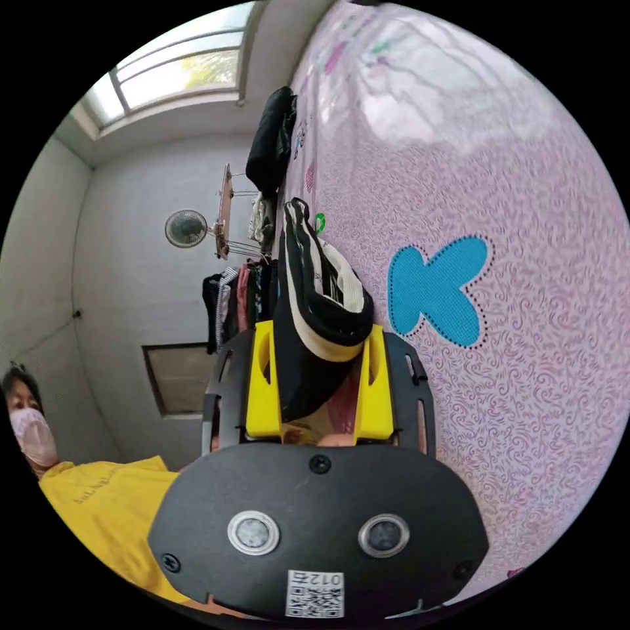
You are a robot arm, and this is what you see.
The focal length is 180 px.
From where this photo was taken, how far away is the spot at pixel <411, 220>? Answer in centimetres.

11.5

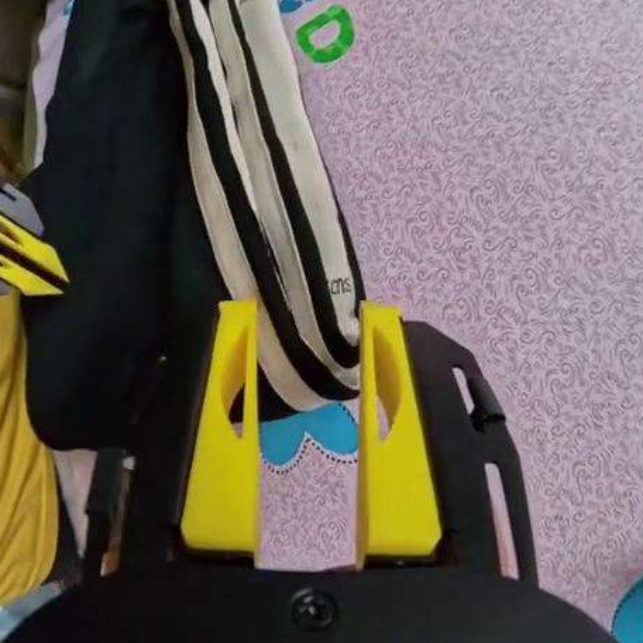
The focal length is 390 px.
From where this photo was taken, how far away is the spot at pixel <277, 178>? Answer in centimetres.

18.7

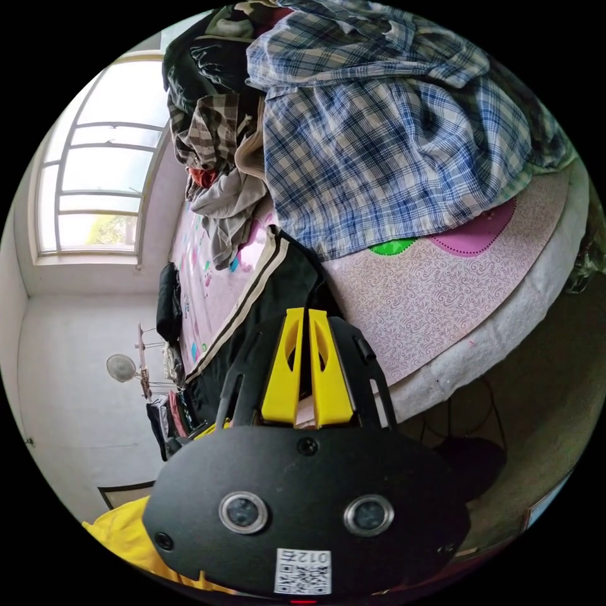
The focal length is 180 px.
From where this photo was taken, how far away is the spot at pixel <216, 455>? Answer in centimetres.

3.8

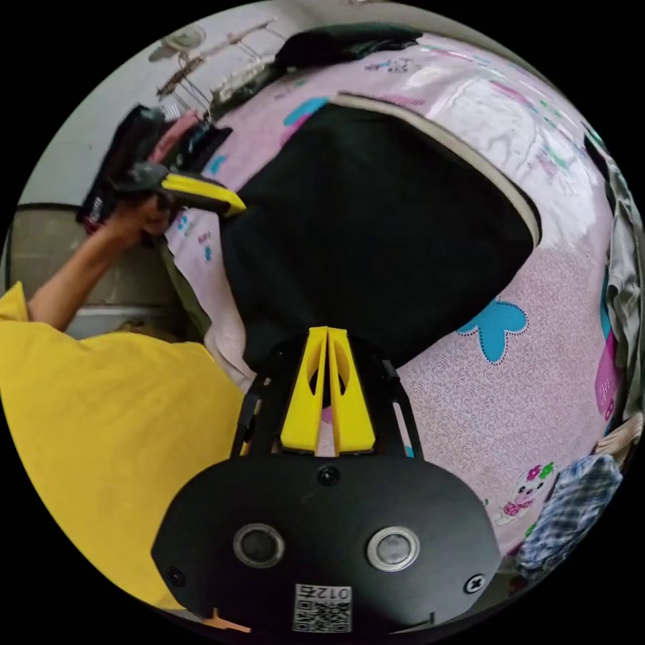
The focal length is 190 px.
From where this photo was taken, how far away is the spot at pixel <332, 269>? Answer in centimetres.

17.1

